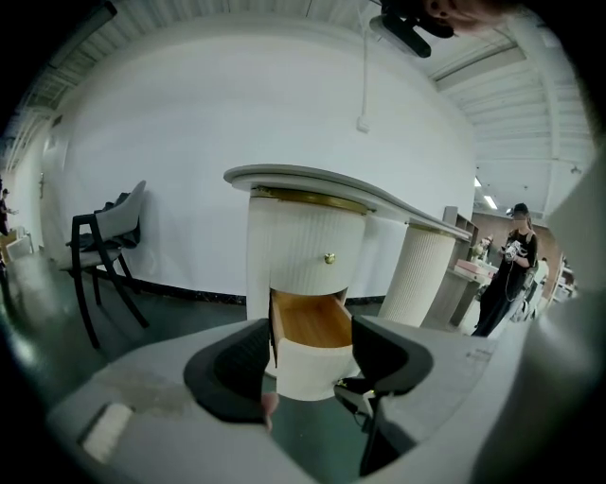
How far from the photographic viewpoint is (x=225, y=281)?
0.838 metres

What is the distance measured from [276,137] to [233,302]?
108.2 cm

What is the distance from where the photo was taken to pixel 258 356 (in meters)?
0.090

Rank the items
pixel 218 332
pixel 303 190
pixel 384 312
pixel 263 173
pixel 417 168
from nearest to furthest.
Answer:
pixel 218 332 → pixel 263 173 → pixel 303 190 → pixel 384 312 → pixel 417 168

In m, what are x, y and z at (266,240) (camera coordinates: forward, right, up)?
(0.335, -0.099, 0.011)

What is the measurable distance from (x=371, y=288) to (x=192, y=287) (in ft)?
4.419

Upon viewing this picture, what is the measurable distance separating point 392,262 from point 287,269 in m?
1.052

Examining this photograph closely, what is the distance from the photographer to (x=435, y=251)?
1.869ft

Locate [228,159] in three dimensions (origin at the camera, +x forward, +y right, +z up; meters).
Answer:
(0.662, -0.438, 0.479)

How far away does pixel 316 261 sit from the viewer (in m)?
0.329

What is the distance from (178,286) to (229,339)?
44.51 inches

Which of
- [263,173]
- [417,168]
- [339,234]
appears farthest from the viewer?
[417,168]

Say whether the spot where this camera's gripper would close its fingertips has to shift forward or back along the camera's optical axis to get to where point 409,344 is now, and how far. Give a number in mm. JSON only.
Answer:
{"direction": "back", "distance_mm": 52}

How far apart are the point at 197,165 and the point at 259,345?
3.136 feet

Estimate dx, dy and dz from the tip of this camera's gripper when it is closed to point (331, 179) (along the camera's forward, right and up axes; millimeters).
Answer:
(104, 31, 159)

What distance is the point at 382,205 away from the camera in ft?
0.955

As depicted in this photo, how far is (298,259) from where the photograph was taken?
0.327 meters

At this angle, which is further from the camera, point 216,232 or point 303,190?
point 216,232

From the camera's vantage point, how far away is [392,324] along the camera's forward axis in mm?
86

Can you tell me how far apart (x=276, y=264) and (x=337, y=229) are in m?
0.168

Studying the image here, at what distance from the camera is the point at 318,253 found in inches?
12.82

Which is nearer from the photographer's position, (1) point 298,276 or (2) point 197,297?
(1) point 298,276

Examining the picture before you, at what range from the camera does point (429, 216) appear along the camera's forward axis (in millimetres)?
389

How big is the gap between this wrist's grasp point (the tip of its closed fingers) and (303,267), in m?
0.223

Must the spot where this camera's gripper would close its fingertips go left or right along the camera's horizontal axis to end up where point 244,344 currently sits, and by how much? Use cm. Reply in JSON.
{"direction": "left", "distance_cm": 4.8}

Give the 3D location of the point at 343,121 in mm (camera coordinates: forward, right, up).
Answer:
(725, 225, 790)

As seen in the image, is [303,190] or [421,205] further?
[421,205]
